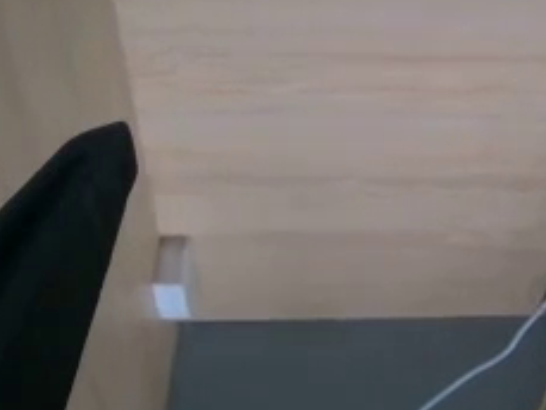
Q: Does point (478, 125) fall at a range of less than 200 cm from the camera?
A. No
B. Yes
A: B
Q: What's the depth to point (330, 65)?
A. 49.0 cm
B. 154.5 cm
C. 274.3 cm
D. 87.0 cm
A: D
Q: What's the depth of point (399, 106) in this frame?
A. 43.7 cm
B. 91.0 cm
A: B
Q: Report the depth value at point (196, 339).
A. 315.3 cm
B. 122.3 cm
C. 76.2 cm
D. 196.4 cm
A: B
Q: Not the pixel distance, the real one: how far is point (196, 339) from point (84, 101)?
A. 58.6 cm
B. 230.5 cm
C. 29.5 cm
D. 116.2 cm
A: A
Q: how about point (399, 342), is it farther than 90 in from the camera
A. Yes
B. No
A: B
